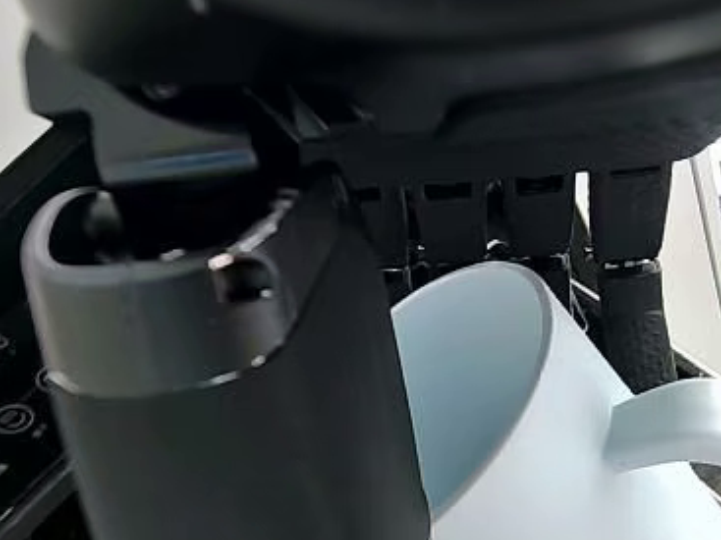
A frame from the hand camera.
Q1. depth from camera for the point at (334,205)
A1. 64 mm

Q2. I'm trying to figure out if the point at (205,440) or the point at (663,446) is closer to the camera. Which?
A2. the point at (205,440)

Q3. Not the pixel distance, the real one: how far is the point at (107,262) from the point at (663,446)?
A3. 97 mm

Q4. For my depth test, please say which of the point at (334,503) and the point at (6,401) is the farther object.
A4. the point at (6,401)

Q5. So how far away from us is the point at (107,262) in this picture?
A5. 62 mm

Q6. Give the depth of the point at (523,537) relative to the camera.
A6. 101 mm

